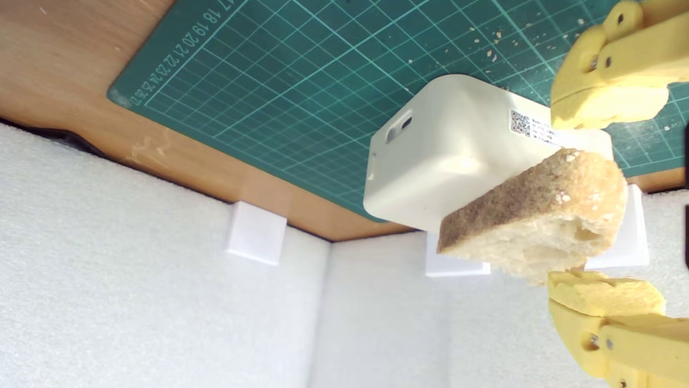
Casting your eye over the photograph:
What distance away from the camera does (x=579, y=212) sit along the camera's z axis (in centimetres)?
19.0

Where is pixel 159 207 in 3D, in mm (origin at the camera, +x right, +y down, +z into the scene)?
(-202, 15, 443)

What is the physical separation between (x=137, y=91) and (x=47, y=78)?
0.08m

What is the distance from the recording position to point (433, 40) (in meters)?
0.22

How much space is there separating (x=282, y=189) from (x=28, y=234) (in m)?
0.24

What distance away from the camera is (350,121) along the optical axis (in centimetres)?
30.1

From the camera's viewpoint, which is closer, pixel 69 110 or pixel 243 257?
pixel 69 110

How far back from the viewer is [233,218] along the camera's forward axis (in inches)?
19.24

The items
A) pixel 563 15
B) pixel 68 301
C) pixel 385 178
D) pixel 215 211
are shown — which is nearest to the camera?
pixel 563 15

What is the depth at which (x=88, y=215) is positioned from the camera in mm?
399

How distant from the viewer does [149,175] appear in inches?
17.49

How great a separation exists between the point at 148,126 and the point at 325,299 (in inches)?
12.25

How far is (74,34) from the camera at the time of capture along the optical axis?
0.847 ft

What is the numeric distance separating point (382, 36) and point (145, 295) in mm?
351

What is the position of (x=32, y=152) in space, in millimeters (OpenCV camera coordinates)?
(-297, -40, 381)

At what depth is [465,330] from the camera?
0.41 m

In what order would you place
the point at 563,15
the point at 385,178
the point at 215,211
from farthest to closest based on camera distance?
1. the point at 215,211
2. the point at 385,178
3. the point at 563,15

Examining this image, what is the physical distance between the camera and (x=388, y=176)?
0.27m

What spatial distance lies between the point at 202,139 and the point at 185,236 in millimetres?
145

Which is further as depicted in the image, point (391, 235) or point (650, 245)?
point (391, 235)

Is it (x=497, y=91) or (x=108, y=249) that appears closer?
(x=497, y=91)

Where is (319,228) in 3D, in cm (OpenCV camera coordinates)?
(-3.3, 4.5, 53.9)

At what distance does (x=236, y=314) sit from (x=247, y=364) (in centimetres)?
5.8
